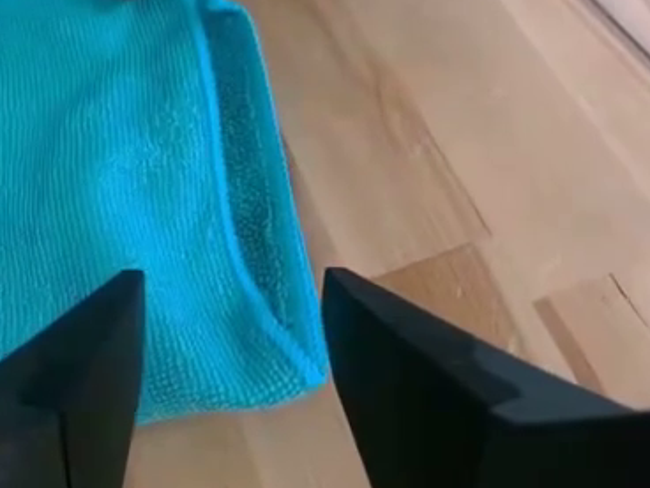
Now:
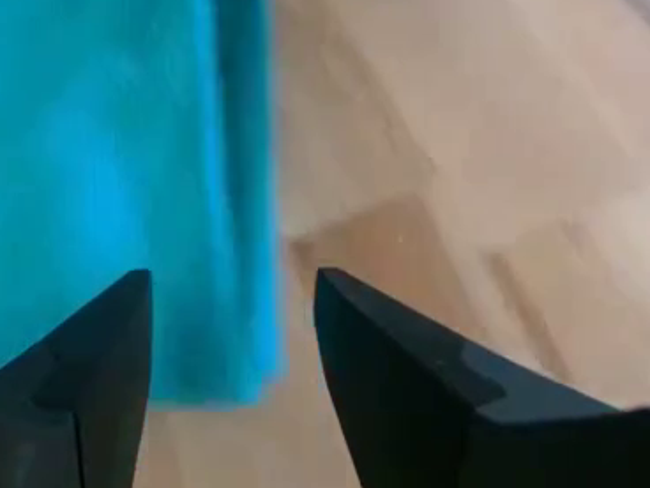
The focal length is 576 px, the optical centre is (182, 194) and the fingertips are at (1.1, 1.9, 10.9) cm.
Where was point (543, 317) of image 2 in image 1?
[588, 361]
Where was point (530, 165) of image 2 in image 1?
[579, 223]
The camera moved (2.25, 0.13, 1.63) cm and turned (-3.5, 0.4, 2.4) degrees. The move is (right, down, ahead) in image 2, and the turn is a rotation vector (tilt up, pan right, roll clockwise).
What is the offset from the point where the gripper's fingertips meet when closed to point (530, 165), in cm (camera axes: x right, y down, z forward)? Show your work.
In image 1: (579, 223)
Lens distortion: small
With the camera's turn undone = (579, 223) rotated by (3.5, -0.4, -2.4) degrees = (573, 171)
Shift in x = 573 − 530 = 43 px
Pixels from centre = 573 − 182 = 391 px
Depth = (focal length × move right − pixels from centre × move ahead) / shift = (576 × 2.25 − 391 × 1.63) / 43 = (1296 − 637.33) / 43 = 658.67 / 43 = 15.3 cm
Right of the camera = (x − centre x) × depth / focal length = (530 − 182) × 15.3 / 576 = 9.2 cm
Down from the camera = (y − centre y) × depth / focal length = (165 − 194) × 15.3 / 576 = -0.8 cm
From the fingertips = (right, down, depth) − fingertips = (9.2, -0.8, 15.3) − (1.1, 1.9, 10.9) = (8.1, -2.7, 4.4) cm
Is that point where the fingertips would close? no
